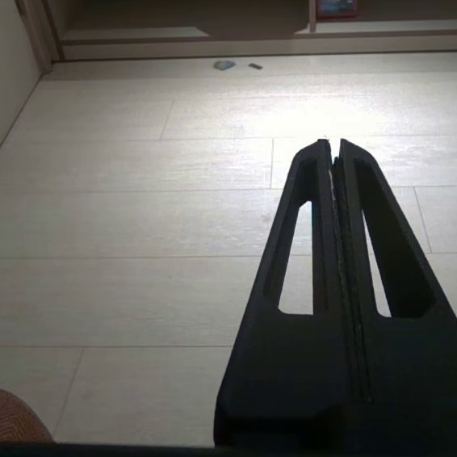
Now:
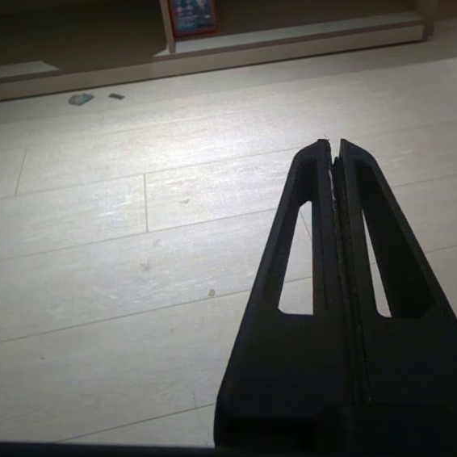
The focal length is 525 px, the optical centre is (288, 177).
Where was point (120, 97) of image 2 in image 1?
[259, 67]
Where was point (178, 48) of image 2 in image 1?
[318, 29]
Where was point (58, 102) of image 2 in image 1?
[204, 65]
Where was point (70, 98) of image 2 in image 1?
[215, 63]
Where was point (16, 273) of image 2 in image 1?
[155, 204]
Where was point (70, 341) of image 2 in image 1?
[194, 267]
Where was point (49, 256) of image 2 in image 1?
[184, 195]
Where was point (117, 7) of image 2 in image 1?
out of view
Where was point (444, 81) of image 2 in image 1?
out of view
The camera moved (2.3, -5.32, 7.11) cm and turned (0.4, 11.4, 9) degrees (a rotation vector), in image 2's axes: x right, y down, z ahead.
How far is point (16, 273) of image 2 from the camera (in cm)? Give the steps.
In image 1: (155, 204)
Lens distortion: small
Without the rotation = (155, 204) rotated by (-0.4, -11.4, -9) degrees = (43, 240)
Disparity in y = 240 - 273 = -33 px
Pixels from centre = 240 - 177 = 63 px
Depth = (focal length × move down - pixels from centre × move ahead) / disparity = (525 × (-5.32) - 63 × 7.11) / (-33) = (-2793 - 447.93) / (-33) = -3240.93 / (-33) = 98.2 cm
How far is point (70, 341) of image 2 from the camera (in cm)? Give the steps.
In image 1: (194, 267)
Lens distortion: small
Without the rotation = (194, 267) rotated by (-0.4, -11.4, -9) degrees = (98, 299)
Disparity in y = 299 - 341 = -42 px
Pixels from centre = 299 - 177 = 122 px
Depth = (focal length × move down - pixels from centre × move ahead) / disparity = (525 × (-5.32) - 122 × 7.11) / (-42) = (-2793 - 867.42) / (-42) = -3660.42 / (-42) = 87.2 cm
